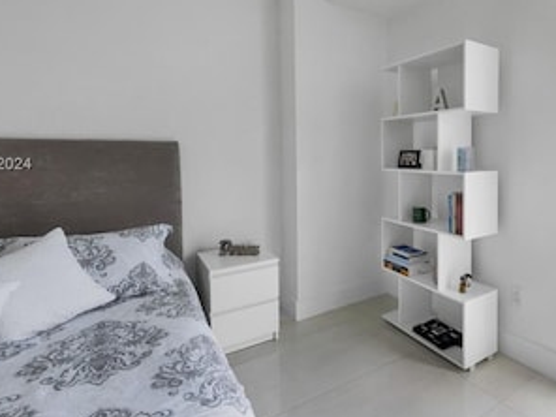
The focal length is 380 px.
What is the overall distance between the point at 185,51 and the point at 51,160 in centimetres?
102

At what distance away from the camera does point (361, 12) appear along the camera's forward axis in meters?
2.94

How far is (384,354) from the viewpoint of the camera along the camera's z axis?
237 centimetres

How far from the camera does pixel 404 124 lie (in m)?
2.86

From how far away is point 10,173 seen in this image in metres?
2.53

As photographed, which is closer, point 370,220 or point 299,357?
point 299,357

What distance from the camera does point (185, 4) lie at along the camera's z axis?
2.79 m

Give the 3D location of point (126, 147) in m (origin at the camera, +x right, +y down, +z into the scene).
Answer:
(-0.82, -0.41, 2.70)

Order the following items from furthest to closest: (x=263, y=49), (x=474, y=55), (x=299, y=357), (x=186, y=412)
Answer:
(x=263, y=49), (x=299, y=357), (x=474, y=55), (x=186, y=412)

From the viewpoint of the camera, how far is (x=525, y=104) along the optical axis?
73.2 inches

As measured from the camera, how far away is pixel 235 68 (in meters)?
2.95

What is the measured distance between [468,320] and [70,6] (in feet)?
9.66

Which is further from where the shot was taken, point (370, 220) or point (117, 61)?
point (370, 220)

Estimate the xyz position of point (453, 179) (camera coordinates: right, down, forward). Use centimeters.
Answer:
(124, -20, 242)

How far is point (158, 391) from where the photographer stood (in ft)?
4.39

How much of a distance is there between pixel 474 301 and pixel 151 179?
211 cm

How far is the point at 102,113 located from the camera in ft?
9.00

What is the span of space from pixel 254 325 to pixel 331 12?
232 cm

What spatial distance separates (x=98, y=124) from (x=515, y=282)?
2.71 m

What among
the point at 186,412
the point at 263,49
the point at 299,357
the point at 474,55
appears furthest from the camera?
the point at 263,49

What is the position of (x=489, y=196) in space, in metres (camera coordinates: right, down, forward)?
(1.29, -0.07, 2.06)

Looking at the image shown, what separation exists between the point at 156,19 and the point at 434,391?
2817 millimetres

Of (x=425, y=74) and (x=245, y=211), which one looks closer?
(x=425, y=74)
